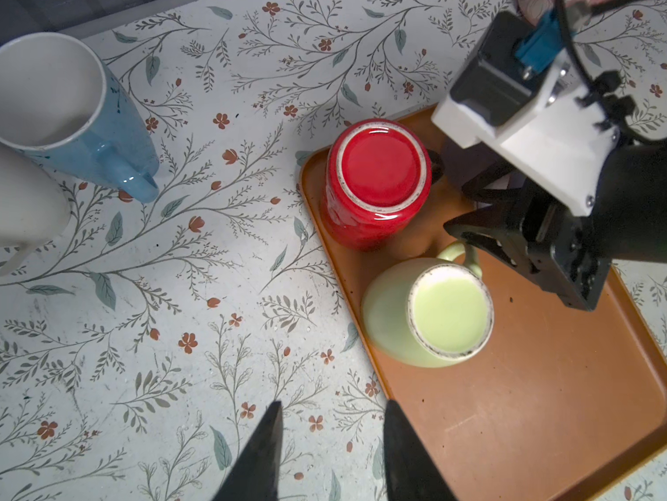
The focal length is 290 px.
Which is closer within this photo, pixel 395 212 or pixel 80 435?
pixel 395 212

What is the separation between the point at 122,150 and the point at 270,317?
17.6 centimetres

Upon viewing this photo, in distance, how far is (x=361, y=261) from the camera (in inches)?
11.63

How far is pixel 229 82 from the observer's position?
1.059 feet

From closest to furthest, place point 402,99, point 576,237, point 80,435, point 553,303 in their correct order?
point 576,237 → point 80,435 → point 553,303 → point 402,99

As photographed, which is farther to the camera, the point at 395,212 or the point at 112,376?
the point at 112,376

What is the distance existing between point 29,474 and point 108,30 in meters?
0.420

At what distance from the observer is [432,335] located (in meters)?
0.187

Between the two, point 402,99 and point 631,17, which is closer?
point 402,99

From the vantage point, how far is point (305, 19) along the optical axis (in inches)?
13.62

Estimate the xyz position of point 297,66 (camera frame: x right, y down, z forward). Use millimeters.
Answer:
(-41, -194, 334)

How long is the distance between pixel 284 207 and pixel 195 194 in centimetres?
9.0

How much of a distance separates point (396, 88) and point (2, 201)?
0.362 meters

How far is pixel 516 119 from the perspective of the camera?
134 millimetres

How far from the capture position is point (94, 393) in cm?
25.8

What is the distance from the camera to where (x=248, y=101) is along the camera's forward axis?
32.1 centimetres

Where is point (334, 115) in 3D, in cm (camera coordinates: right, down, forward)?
(0.1, -13.9, 32.7)

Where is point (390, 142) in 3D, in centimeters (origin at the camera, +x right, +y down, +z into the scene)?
(4.5, -7.8, 22.9)

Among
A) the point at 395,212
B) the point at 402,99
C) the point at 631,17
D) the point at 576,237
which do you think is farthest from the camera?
the point at 631,17

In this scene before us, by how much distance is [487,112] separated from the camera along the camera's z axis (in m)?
0.143

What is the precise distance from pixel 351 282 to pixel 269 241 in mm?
90

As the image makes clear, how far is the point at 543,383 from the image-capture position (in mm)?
288

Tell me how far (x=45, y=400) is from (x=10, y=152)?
192 millimetres
